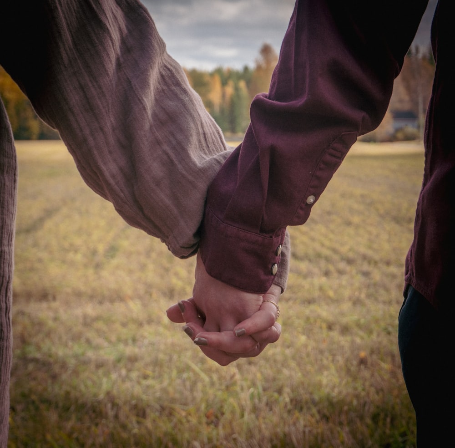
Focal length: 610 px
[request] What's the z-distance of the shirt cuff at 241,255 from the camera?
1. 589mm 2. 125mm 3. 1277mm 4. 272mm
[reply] 1.
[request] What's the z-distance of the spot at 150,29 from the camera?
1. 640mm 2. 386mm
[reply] 1.
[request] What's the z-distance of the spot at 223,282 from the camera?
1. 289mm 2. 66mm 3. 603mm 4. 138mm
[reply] 3.
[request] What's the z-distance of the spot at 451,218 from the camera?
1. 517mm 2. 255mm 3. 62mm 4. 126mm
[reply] 1.
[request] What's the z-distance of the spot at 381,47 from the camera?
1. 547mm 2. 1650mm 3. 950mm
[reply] 1.
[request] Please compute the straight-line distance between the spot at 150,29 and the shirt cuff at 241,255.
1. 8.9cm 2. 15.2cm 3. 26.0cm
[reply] 3.
